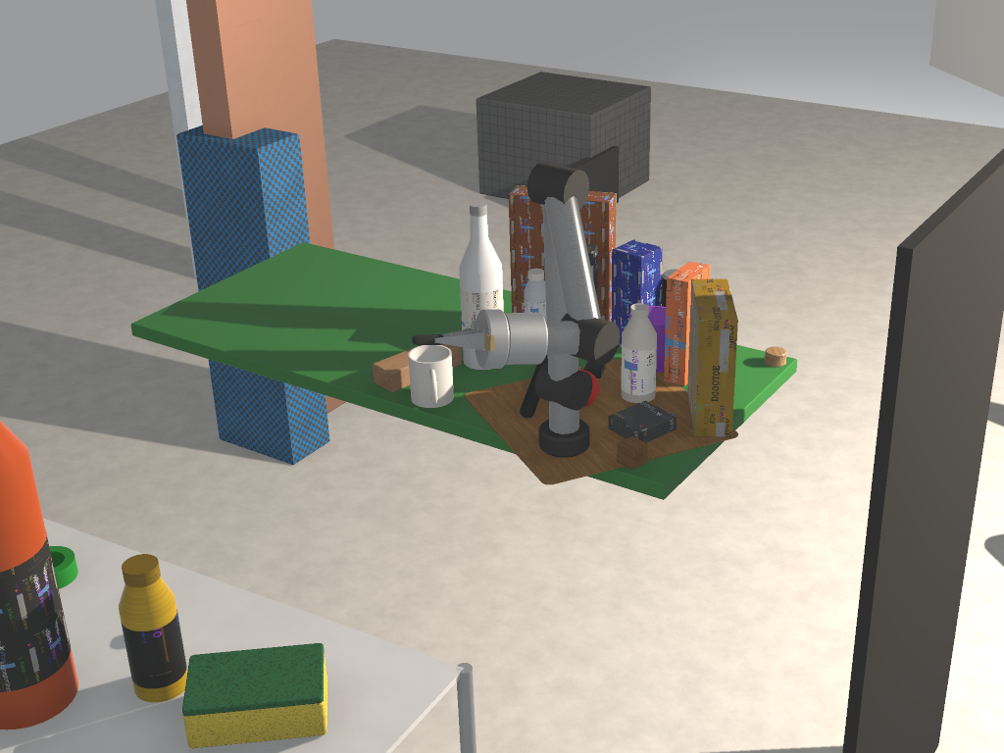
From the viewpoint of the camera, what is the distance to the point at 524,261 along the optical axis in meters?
2.55

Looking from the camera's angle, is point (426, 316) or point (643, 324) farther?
point (426, 316)

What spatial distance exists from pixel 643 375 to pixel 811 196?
3390 millimetres

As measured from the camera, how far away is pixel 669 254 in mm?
4930

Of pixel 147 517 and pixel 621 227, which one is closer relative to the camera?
pixel 147 517

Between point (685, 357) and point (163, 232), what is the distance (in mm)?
3420

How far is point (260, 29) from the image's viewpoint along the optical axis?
3.32 metres

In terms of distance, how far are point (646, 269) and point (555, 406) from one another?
0.41 metres

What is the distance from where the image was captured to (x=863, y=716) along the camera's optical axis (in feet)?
6.69

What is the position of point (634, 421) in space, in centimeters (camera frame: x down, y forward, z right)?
(7.2, 219.8, 21.5)

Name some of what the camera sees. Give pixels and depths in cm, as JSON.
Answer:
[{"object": "box", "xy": [642, 422], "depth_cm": 219.5}]

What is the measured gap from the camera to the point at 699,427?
2.19m

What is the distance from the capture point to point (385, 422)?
385.3 centimetres

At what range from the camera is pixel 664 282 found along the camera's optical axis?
246.5 centimetres

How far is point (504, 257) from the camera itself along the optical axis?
4.95 m

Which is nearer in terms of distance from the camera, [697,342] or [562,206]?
[562,206]

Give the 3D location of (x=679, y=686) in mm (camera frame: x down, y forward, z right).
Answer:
(640, 2794, 367)

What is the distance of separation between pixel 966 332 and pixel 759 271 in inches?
108.92
